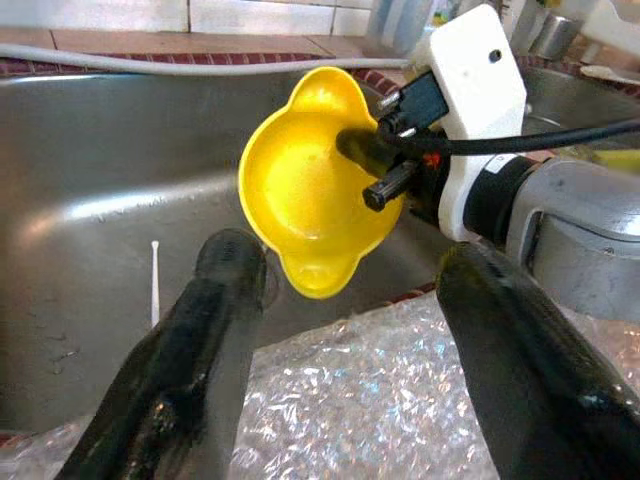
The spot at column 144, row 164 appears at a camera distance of 42 cm.
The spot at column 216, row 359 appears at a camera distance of 6 cm.
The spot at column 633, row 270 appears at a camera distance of 16 cm.
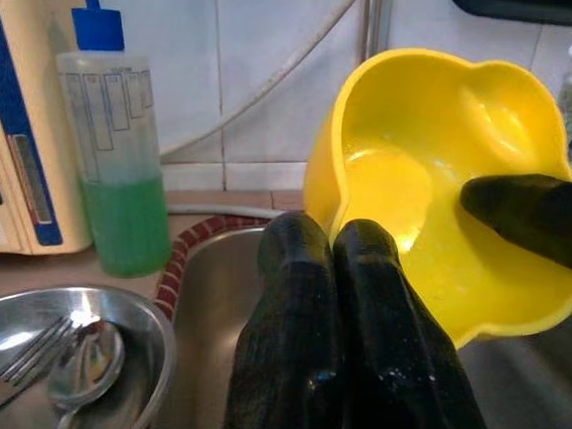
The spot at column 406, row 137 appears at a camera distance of 20 cm.
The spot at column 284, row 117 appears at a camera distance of 48 cm.
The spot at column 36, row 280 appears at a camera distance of 32 cm.
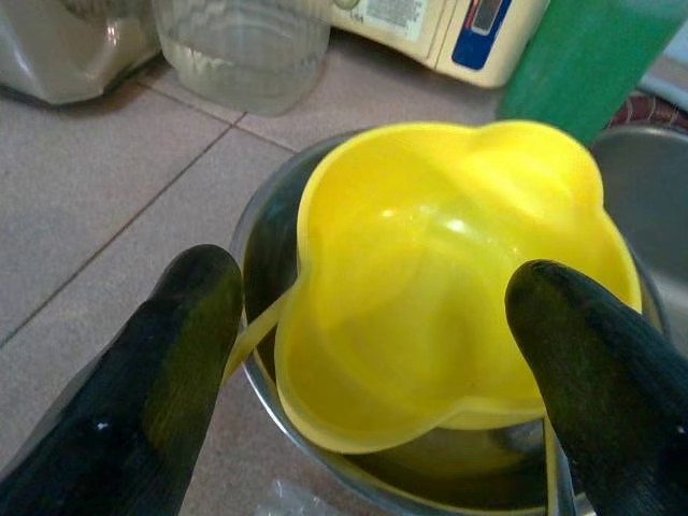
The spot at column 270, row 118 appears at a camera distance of 24 cm.
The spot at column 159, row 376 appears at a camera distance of 6 cm.
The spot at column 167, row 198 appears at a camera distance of 20 cm.
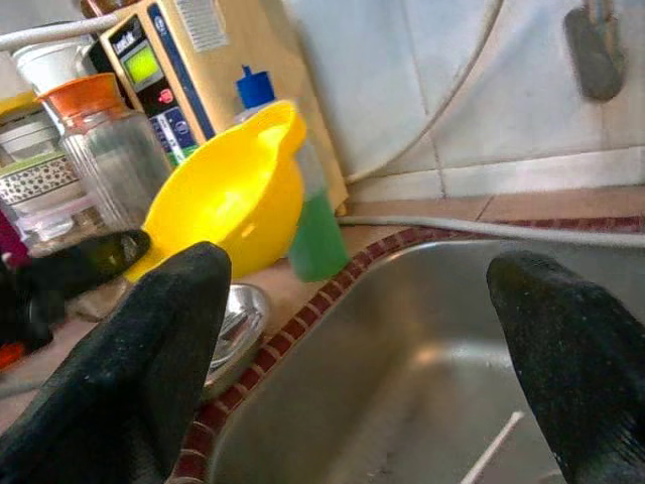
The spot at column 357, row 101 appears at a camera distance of 49 cm.
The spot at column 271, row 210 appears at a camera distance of 23 cm.
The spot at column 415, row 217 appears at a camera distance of 44 cm.
